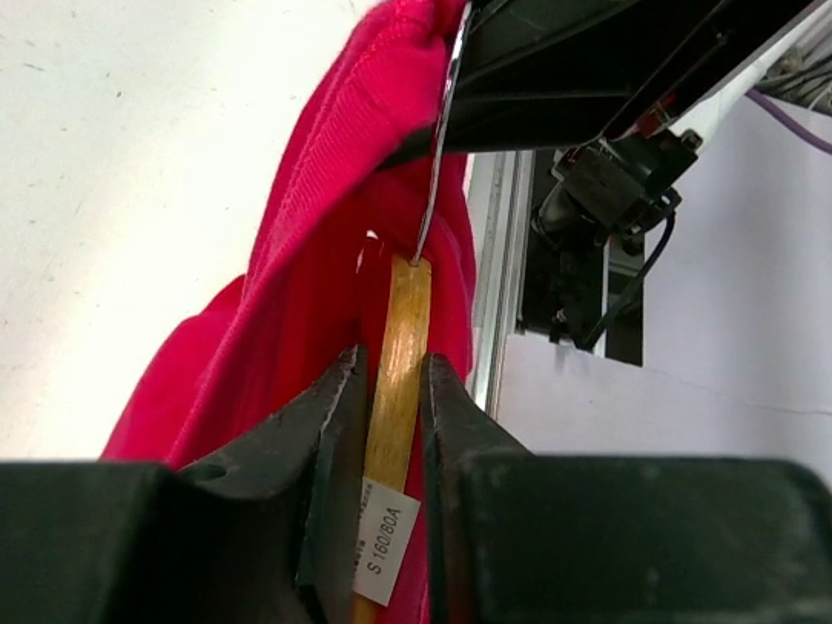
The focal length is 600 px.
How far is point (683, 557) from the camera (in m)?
0.031
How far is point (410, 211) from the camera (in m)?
0.152
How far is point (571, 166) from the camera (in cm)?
42.5
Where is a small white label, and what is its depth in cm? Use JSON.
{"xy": [386, 549], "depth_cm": 12.8}
